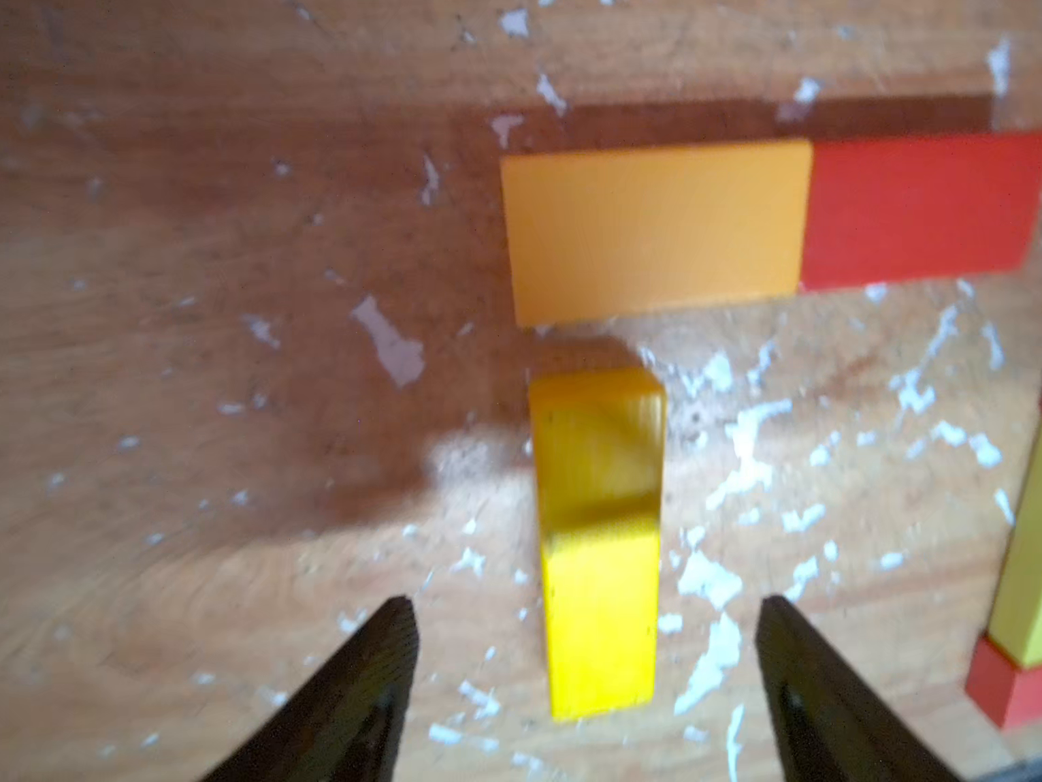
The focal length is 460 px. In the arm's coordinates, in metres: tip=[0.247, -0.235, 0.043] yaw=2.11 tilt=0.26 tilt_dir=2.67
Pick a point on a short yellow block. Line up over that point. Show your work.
Short yellow block: at (596, 545)
Spot straight below the gripper: (569, 567)
Error right in the image ~ 0.006 m
Error up in the image ~ 0.004 m
Image right, in the arm's axes = (cos(yaw), sin(yaw)) = (cos(2.11), sin(2.11)) = (-0.513, 0.858)
Image up, in the arm's axes = (-sin(yaw), cos(yaw)) = (-0.858, -0.513)
Move = error right * image right + error up * image up = 0.006 * (-0.513, 0.858) + 0.004 * (-0.858, -0.513) = (-0.007, 0.003) m
Target = tip + move = (0.247, -0.235) + (-0.007, 0.003) = (0.240, -0.232) m
Length of the move = sqrt((-0.007)**2 + 0.003**2) = 0.008 m
Lined up already (within 0.02 m)? 0.008 < 0.02, so yes
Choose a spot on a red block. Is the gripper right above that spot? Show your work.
Red block: at (919, 210)
Spot straight below the gripper: (569, 567)
Error right in the image ~ 0.077 m
Error up in the image ~ 0.074 m
Image right, in the arm's axes = (cos(yaw), sin(yaw)) = (cos(2.11), sin(2.11)) = (-0.513, 0.858)
Image up, in the arm's axes = (-sin(yaw), cos(yaw)) = (-0.858, -0.513)
Move = error right * image right + error up * image up = 0.077 * (-0.513, 0.858) + 0.074 * (-0.858, -0.513) = (-0.103, 0.028) m
Target = tip + move = (0.247, -0.235) + (-0.103, 0.028) = (0.144, -0.207) m
Length of the move = sqrt((-0.103)**2 + 0.028**2) = 0.107 m
Lined up (within 0.02 m)? 0.107 >= 0.02, so no
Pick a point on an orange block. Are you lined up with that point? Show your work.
Orange block: at (657, 229)
Spot straight below the gripper: (569, 567)
Error right in the image ~ 0.018 m
Error up in the image ~ 0.072 m
Image right, in the arm's axes = (cos(yaw), sin(yaw)) = (cos(2.11), sin(2.11)) = (-0.513, 0.858)
Image up, in the arm's axes = (-sin(yaw), cos(yaw)) = (-0.858, -0.513)
Move = error right * image right + error up * image up = 0.018 * (-0.513, 0.858) + 0.072 * (-0.858, -0.513) = (-0.071, -0.021) m
Target = tip + move = (0.247, -0.235) + (-0.071, -0.021) = (0.176, -0.256) m
Length of the move = sqrt((-0.071)**2 + (-0.021)**2) = 0.074 m
Lined up (within 0.02 m)? 0.074 >= 0.02, so no
